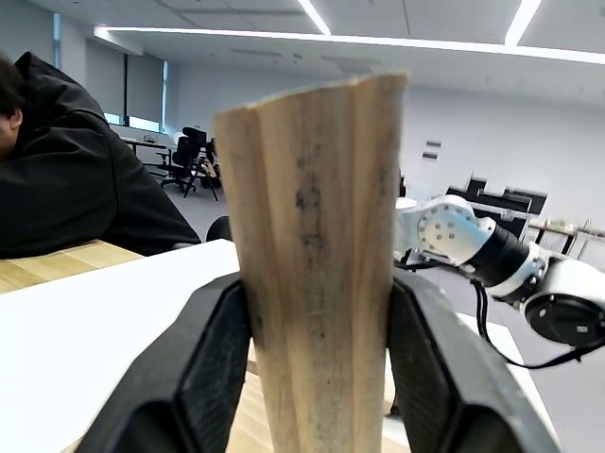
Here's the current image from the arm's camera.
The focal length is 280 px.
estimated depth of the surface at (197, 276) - 50.6 centimeters
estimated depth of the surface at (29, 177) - 56.0 centimeters
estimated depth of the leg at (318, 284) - 7.3 centimeters
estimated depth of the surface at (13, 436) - 20.8 centimeters
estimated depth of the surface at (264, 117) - 6.4 centimeters
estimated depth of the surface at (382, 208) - 6.9 centimeters
